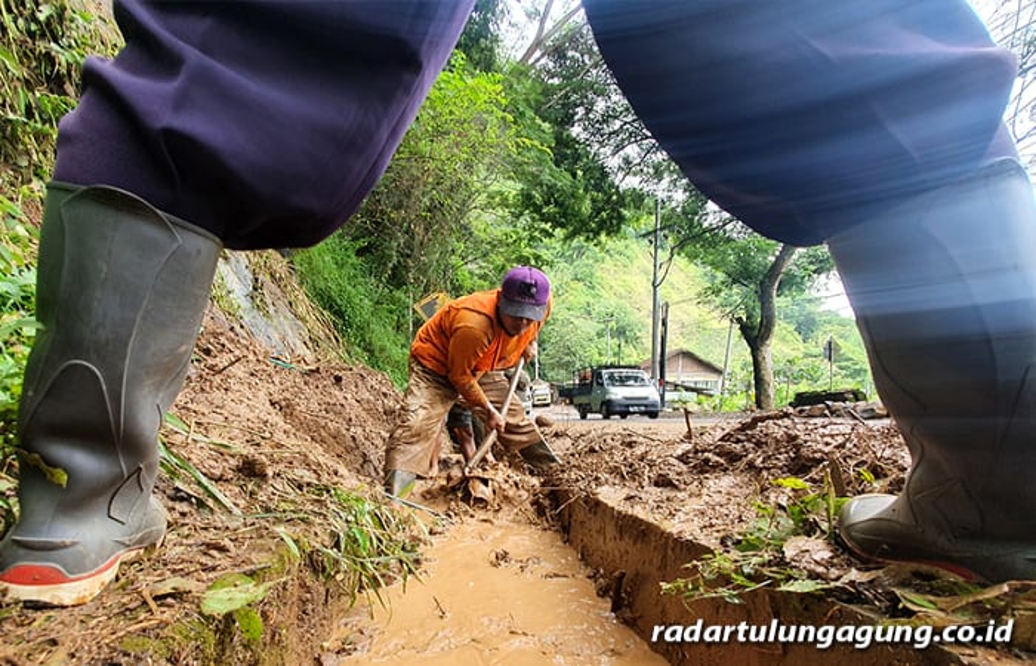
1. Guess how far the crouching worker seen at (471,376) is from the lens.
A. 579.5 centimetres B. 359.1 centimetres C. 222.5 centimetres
B. 359.1 centimetres
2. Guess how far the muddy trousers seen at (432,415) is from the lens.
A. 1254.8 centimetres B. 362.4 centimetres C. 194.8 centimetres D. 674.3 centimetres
B. 362.4 centimetres
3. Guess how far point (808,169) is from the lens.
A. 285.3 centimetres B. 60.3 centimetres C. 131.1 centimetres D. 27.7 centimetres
C. 131.1 centimetres
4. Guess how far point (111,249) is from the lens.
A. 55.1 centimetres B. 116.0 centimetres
B. 116.0 centimetres
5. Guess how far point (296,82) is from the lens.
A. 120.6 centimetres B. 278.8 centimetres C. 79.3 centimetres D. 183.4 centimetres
A. 120.6 centimetres
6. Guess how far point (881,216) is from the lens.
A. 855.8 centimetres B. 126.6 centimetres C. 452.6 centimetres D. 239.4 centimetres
B. 126.6 centimetres
